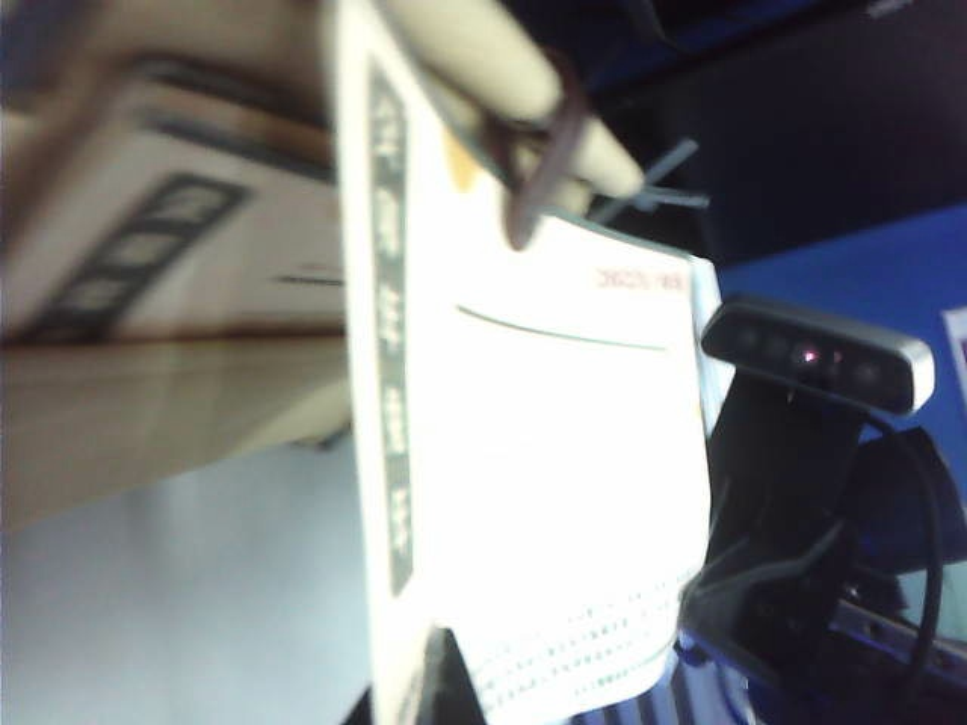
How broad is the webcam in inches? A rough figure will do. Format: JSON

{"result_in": 1}

